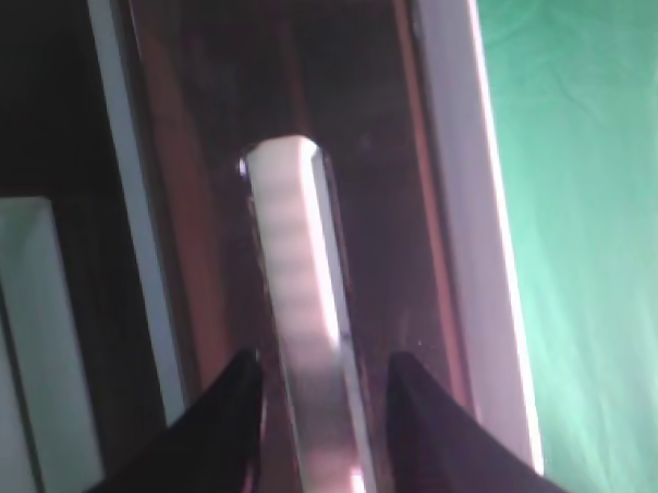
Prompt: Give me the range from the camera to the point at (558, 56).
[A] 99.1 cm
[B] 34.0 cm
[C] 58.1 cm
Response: [B] 34.0 cm

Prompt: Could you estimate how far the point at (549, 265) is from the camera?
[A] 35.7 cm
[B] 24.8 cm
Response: [A] 35.7 cm

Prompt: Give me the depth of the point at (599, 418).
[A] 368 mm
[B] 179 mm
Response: [A] 368 mm

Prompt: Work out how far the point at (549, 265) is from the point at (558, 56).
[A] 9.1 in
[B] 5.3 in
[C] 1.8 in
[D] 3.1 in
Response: [B] 5.3 in

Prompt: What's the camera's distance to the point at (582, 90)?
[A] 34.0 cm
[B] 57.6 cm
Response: [A] 34.0 cm

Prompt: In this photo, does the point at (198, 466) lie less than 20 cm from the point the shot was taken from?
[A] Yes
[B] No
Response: [A] Yes

